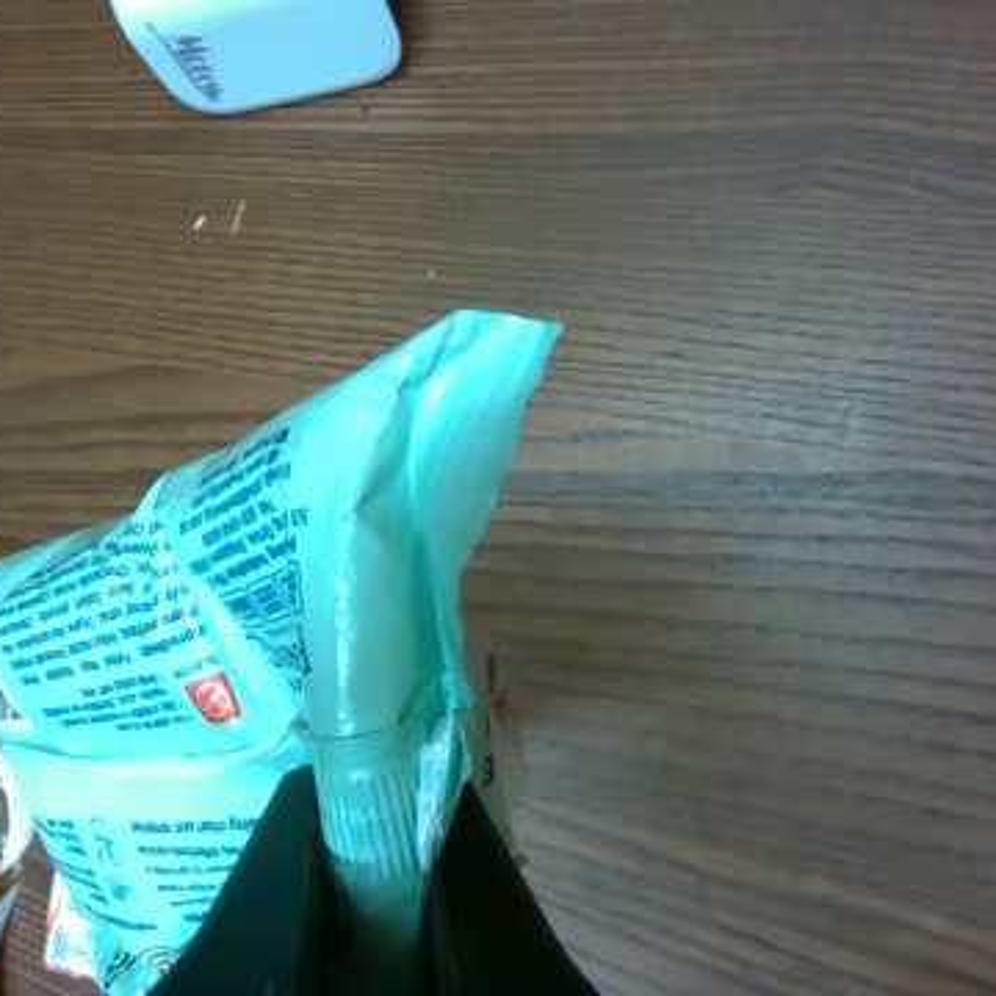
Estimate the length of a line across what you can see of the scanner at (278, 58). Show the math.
True size: about 8.8 cm
Edges: (139, 58), (399, 58)
Apparent size = 399 - 139 = 260 px
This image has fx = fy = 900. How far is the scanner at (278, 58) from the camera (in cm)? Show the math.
Distance = focal length * true size / apparent size = 900 * 8.8 / 260 = 30.5 cm
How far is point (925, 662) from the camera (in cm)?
24.9
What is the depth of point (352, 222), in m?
0.32
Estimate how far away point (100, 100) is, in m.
0.36
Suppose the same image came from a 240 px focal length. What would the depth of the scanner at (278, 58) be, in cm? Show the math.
Distance = focal length * true size / apparent size = 240 * 8.8 / 260 = 8.1 cm
